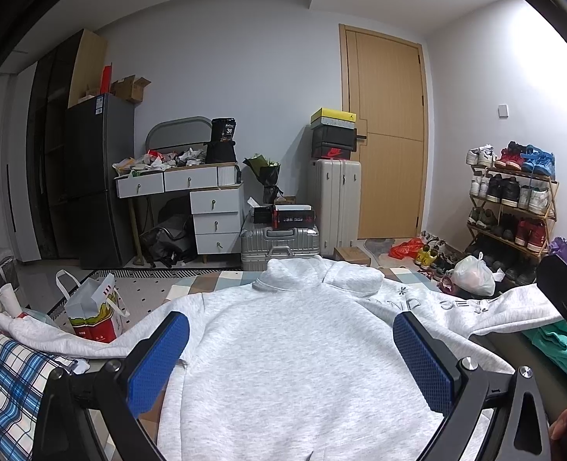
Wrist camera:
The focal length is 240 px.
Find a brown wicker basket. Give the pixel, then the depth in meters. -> not in the image
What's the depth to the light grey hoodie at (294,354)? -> 0.36 metres
